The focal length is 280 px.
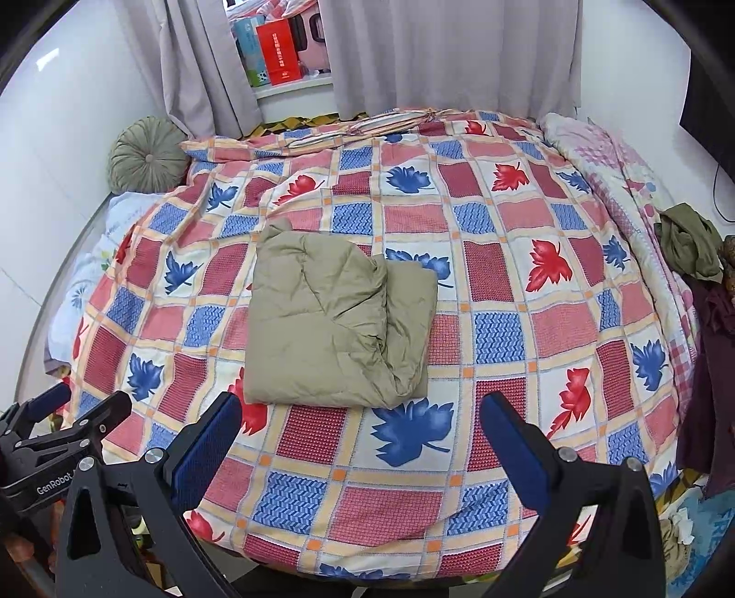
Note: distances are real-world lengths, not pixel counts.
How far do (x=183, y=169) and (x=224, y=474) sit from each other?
41.72 inches

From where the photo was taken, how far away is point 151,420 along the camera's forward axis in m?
0.445

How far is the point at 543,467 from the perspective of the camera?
6.0 centimetres

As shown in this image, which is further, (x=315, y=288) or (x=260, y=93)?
(x=260, y=93)

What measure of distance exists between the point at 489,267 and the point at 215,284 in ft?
1.988

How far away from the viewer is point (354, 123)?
2.544 feet

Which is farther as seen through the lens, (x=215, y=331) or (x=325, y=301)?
(x=215, y=331)

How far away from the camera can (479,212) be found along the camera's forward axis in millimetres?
612

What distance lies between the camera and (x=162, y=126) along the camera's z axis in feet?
2.304

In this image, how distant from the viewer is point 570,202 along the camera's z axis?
587 mm

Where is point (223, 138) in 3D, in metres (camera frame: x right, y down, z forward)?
(-0.486, -0.631, 0.782)

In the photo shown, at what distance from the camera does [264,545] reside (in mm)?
309

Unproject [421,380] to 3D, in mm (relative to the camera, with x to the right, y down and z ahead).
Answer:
(97, 102, 429)

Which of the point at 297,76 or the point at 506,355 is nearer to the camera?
the point at 506,355

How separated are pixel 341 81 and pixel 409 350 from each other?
98.6 centimetres

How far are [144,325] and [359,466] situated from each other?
60.5 cm

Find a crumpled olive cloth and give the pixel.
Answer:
(689, 243)

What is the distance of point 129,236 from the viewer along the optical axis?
596 mm
